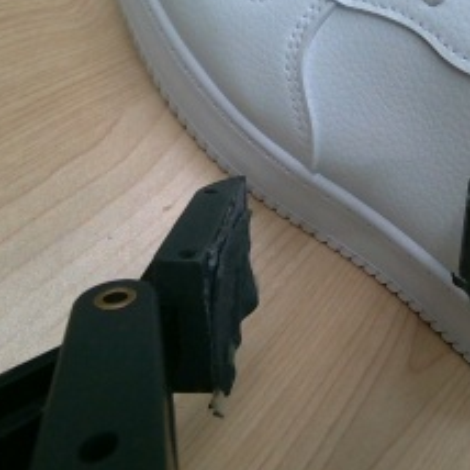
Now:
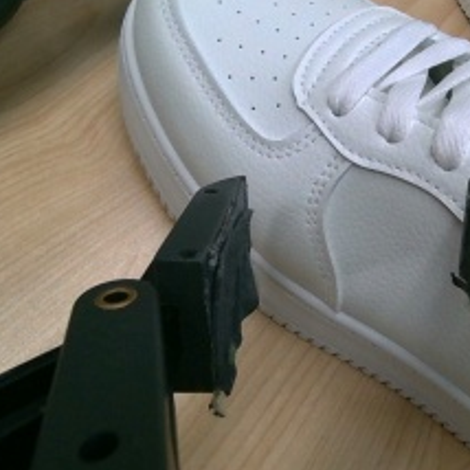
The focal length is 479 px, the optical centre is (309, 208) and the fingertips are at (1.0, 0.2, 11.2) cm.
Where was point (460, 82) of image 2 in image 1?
out of view
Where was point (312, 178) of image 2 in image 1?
[294, 21]
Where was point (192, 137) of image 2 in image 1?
out of view
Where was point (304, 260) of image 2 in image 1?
[281, 111]
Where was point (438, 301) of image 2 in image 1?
[418, 155]
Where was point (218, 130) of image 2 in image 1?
out of view
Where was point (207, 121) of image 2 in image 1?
out of view
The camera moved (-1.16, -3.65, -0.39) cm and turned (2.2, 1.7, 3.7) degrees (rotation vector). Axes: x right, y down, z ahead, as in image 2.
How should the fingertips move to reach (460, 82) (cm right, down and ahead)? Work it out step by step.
In image 1: out of view, so can't triangulate
Depth by eye ~ 13.3 cm
Right of the camera = (x - centre x) * depth / focal length = (460 - 309) * 13.3 / 479 = 4.2 cm
Down from the camera = (y - centre y) * depth / focal length = (82 - 208) * 13.3 / 479 = -3.5 cm
Offset = (right, down, depth) - fingertips = (4.2, -3.5, 13.3) - (1.0, 0.2, 11.2) = (3.2, -3.7, 2.1) cm
If I closed now, would that point be between the fingertips? no
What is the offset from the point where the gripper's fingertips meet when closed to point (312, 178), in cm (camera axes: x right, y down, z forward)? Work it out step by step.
In image 1: (294, 21)
Lens distortion: small
Corrected for the turn = (294, 21) rotated by (-2.2, -1.7, -3.7) degrees = (269, 43)
Shift in y = 43 - 178 = -135 px
Pixels from centre = 43 - 208 = -165 px
Depth = (focal length * move down - pixels from centre * move ahead) / shift = (479 * (-3.65) - (-165) * (-0.39)) / (-135) = (-1748.35 - 64.35) / (-135) = -1812.7 / (-135) = 13.4 cm
Right of the camera = (x - centre x) * depth / focal length = (312 - 309) * 13.4 / 479 = 0.1 cm
Down from the camera = (y - centre y) * depth / focal length = (178 - 208) * 13.4 / 479 = -0.8 cm
Offset = (right, down, depth) - fingertips = (0.1, -0.8, 13.4) - (1.0, 0.2, 11.2) = (-0.9, -1.0, 2.2) cm
If I closed now, would that point be between the fingertips? no
